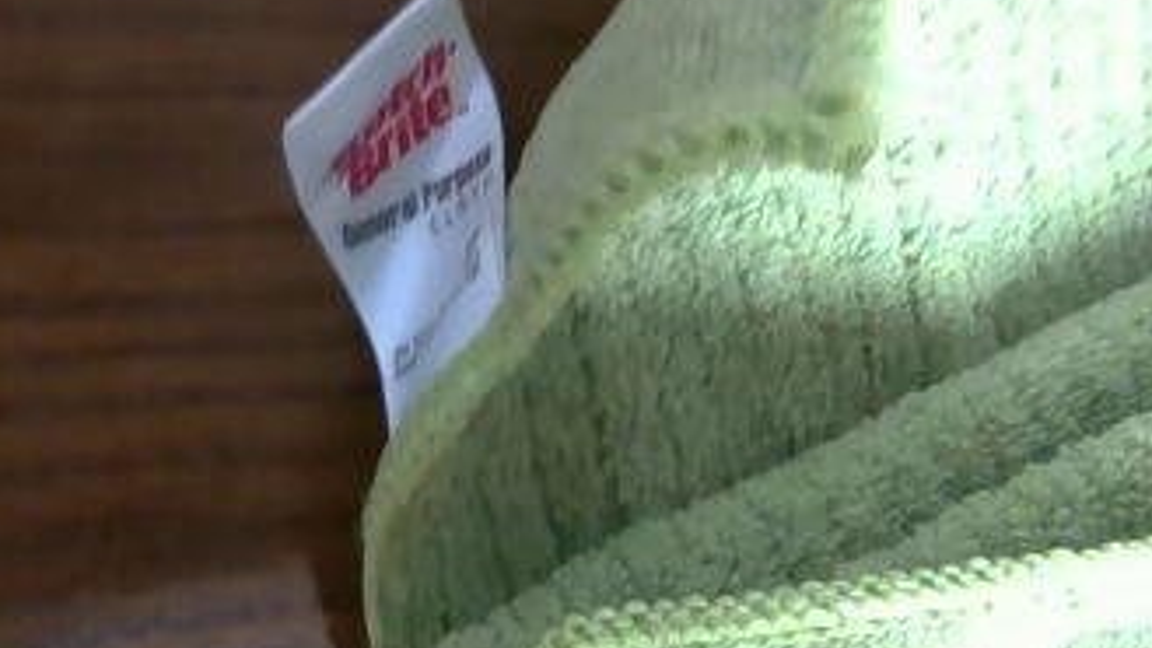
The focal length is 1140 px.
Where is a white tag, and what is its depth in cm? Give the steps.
Location: (393, 138)
Edges: (320, 239), (501, 171)
Apparent size = √((501 - 320)² + (239 - 171)²) = 193 px
True size ≈ 1.9 cm
Depth = focal length × true size / apparent size = 1140 × 1.9 / 193 = 11.2 cm
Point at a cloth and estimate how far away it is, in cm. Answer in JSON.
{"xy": [1024, 401], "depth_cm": 14.4}
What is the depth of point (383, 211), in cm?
11.0
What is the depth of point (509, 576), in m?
0.117
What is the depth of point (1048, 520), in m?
0.142
